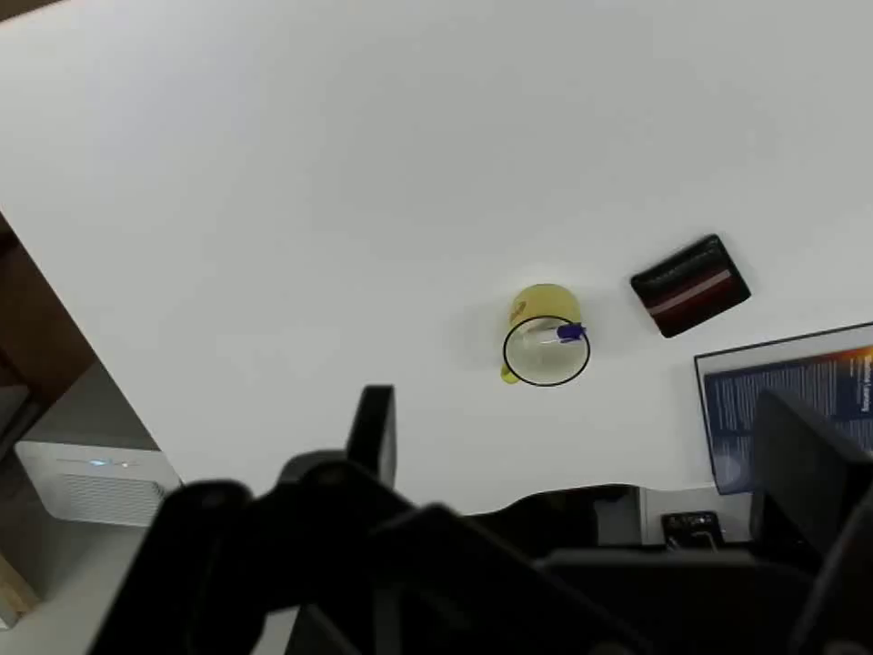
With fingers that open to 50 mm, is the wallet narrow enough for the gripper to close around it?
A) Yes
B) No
B
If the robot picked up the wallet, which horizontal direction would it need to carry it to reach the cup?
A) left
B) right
A
